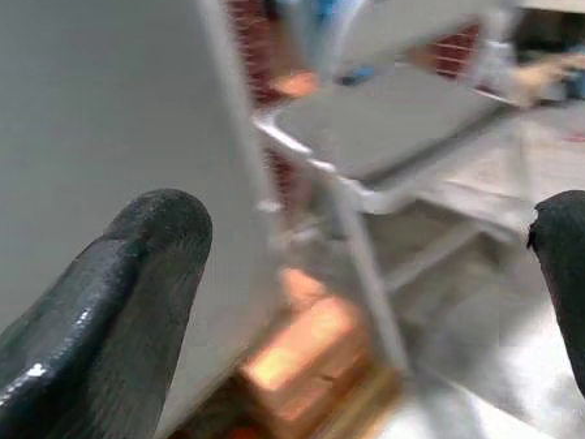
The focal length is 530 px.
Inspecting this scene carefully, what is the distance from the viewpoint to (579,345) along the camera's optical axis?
0.083m

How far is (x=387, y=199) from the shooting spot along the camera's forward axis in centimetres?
79.5

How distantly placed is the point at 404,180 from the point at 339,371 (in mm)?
327

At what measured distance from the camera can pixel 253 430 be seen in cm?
91.4

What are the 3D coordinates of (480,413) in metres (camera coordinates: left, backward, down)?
(-0.314, -0.867, 0.324)

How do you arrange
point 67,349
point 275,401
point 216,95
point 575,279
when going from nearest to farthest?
point 67,349
point 575,279
point 216,95
point 275,401

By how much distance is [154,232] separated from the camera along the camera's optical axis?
0.082m

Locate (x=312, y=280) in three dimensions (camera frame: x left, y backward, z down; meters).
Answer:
(-0.036, -0.927, 0.107)

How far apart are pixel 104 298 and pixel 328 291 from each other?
0.851 metres

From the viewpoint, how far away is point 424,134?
2.851ft

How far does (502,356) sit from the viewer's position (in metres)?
0.939

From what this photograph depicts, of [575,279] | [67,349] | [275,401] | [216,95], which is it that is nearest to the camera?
[67,349]

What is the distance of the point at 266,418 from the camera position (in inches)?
33.75

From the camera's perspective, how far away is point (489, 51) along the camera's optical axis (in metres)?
0.918

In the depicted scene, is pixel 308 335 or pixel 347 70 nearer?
pixel 347 70

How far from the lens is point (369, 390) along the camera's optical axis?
89.4cm

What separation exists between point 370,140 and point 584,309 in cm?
81.7

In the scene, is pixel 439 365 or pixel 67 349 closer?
pixel 67 349

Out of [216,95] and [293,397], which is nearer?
[216,95]

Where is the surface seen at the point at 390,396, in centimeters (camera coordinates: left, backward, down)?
(-17.2, -92.1, 31.0)

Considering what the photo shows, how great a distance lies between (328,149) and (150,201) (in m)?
0.708

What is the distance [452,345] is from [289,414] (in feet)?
1.148
